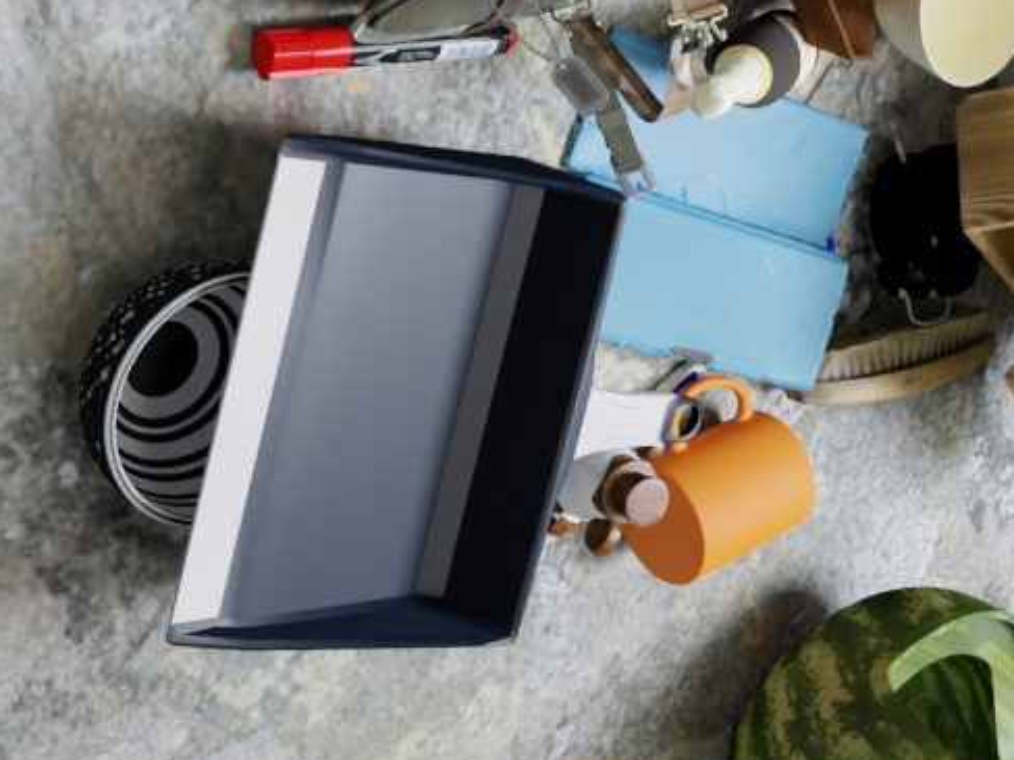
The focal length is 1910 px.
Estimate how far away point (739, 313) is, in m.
1.169
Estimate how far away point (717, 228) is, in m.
1.096
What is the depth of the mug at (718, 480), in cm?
115.3
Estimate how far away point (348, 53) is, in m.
0.917
